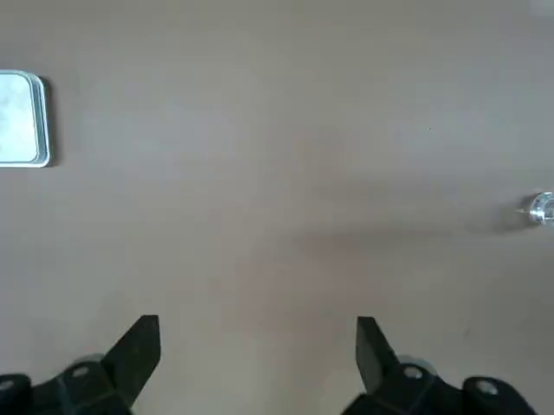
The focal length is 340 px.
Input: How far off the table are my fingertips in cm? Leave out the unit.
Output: 44.7
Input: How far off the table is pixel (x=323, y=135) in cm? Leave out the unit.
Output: 0.0
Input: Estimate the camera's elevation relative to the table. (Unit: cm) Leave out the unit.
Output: 59.4
